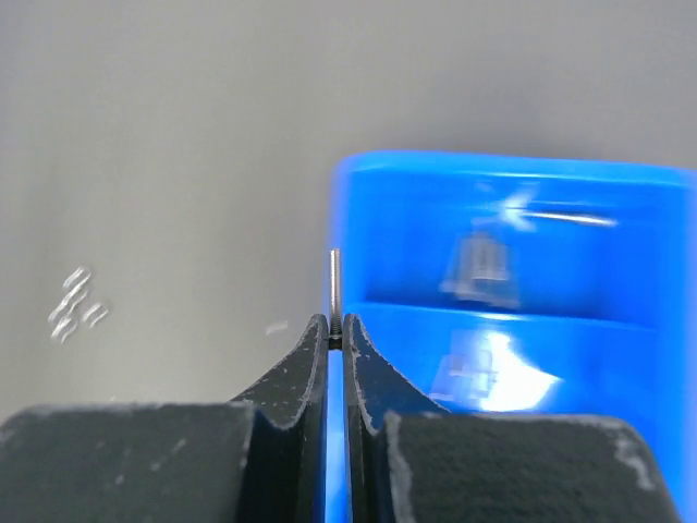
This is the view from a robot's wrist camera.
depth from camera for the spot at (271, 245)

13.7 inches

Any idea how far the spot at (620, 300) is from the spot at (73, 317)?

16.6 inches

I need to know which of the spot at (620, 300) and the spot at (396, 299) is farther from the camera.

the spot at (396, 299)

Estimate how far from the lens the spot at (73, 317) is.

14.2 inches

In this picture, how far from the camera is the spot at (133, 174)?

14.4 inches

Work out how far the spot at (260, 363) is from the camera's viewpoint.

13.4 inches

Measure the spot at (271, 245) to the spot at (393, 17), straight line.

8.5 inches

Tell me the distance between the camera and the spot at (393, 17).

13.9 inches

